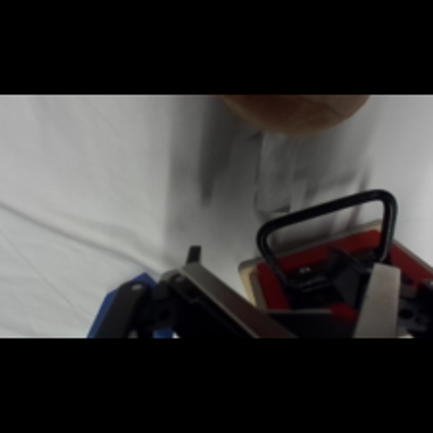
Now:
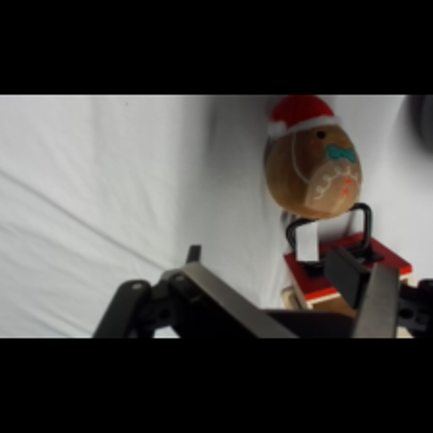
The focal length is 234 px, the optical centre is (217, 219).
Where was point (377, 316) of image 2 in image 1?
on the gripper
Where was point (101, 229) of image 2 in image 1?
out of view
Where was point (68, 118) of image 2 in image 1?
out of view
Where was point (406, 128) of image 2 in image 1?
out of view
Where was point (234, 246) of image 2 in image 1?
[158, 186]
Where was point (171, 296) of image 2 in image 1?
on the gripper
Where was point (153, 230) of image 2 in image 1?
[5, 151]
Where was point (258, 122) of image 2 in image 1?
out of view
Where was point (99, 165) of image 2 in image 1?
out of view
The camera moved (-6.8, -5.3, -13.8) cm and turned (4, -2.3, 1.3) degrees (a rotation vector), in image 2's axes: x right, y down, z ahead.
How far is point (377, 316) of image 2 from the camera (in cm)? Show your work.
Match in image 1: it moves with the camera, so can't triangulate
Depth ≈ 7.7 cm
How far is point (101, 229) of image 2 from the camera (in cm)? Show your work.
Match in image 1: out of view, so can't triangulate
Depth ≈ 32.6 cm
